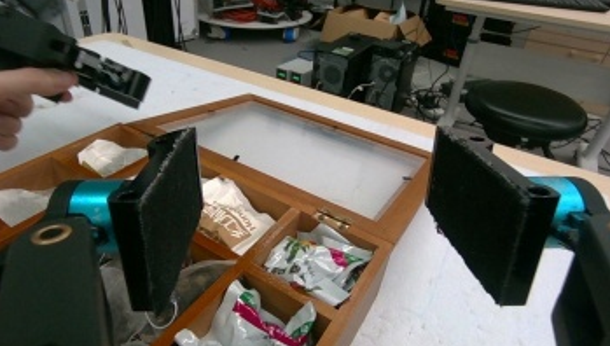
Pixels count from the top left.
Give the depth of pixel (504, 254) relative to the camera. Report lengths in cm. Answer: 7.9 centimetres
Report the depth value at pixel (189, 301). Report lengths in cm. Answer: 19.8 centimetres
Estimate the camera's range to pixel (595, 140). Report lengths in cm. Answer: 159.9 centimetres
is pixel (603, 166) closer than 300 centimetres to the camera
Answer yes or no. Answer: yes
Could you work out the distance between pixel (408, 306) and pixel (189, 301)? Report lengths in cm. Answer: 14.8 centimetres
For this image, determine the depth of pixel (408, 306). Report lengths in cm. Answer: 26.2 centimetres
